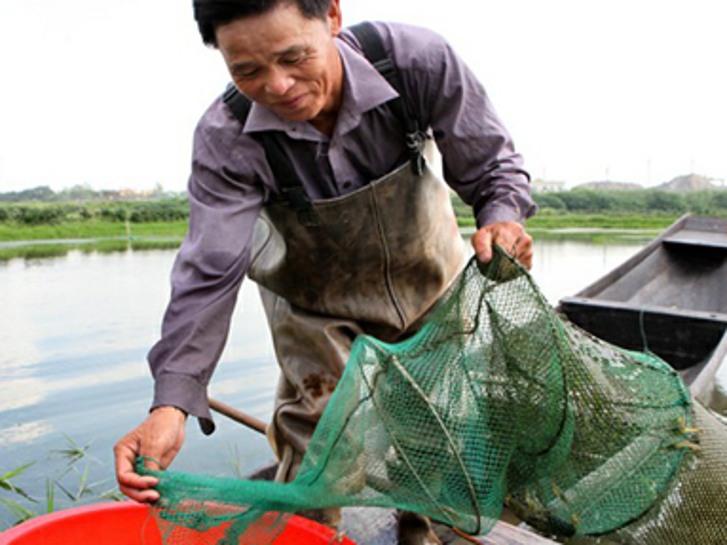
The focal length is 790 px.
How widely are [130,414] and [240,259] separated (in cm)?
351

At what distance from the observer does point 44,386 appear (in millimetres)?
6042

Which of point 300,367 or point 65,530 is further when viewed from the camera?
point 300,367

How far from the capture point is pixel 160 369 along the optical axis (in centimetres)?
218

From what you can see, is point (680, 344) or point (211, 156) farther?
point (680, 344)

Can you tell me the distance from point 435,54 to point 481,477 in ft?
4.41

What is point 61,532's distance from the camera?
2273mm

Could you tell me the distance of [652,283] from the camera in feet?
26.6

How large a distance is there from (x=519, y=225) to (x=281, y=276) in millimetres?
897

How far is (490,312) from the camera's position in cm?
233

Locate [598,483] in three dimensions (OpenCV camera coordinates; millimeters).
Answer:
(689, 622, 2371)

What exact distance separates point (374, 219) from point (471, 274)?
48 cm

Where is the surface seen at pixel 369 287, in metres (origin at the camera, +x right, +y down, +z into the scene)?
(0.02, 0.06, 2.85)

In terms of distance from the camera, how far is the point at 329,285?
282cm

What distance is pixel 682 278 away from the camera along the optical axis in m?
8.25

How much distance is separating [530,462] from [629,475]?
0.91 feet

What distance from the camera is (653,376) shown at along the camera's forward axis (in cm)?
236

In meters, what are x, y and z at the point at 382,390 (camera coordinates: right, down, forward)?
(0.05, 0.32, 2.13)

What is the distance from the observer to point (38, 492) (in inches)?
157

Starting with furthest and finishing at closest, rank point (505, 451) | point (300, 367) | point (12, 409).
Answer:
point (12, 409), point (300, 367), point (505, 451)

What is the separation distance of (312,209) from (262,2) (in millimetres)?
757

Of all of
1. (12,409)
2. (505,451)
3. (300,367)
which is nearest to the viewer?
(505,451)
